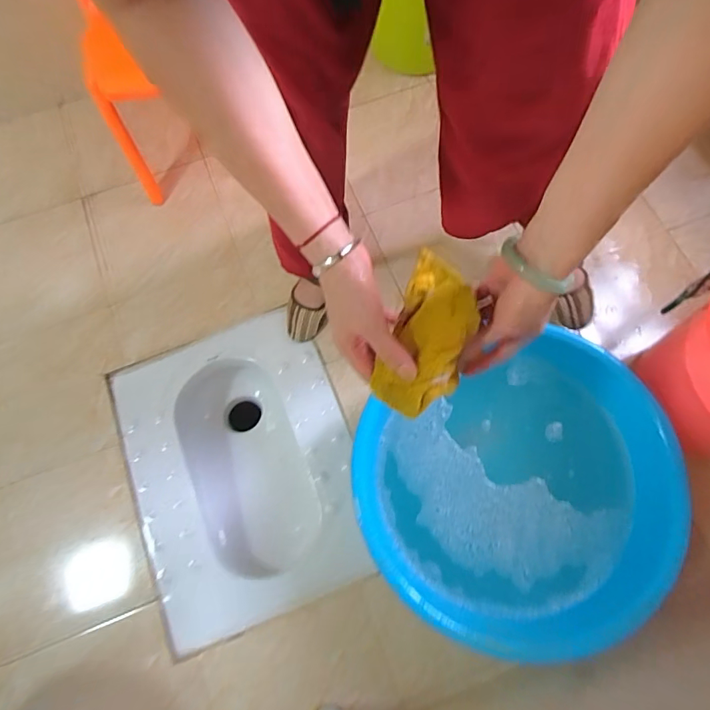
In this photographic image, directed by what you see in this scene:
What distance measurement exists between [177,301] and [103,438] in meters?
0.316

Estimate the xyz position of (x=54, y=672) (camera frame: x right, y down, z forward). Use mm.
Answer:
(-511, 540, 780)

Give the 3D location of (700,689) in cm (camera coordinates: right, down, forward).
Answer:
(45.5, 44.0, 60.4)

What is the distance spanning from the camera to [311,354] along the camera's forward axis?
37.30 inches

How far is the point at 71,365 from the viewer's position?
948 millimetres

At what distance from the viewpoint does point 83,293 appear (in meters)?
1.006

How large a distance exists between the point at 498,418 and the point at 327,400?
0.333 meters

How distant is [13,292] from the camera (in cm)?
100.9

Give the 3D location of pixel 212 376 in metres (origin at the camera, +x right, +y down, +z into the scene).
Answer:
(-0.318, 0.047, 1.025)

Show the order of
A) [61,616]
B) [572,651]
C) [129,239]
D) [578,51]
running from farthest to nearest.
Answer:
[129,239]
[61,616]
[572,651]
[578,51]

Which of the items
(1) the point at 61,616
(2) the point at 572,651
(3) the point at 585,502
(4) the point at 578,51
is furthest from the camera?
(1) the point at 61,616

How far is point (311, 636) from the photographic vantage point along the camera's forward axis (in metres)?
0.793

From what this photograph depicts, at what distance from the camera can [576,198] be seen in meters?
0.329

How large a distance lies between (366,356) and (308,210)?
0.445ft

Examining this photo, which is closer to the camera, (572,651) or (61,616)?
(572,651)

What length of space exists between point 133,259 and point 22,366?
0.318 meters

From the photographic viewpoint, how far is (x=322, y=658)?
780 millimetres

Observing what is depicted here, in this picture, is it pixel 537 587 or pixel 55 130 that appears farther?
pixel 55 130

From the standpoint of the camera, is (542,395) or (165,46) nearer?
(165,46)

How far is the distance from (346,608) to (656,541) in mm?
510

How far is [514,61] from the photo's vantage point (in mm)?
544

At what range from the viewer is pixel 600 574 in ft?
2.345

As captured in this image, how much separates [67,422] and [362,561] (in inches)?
25.11
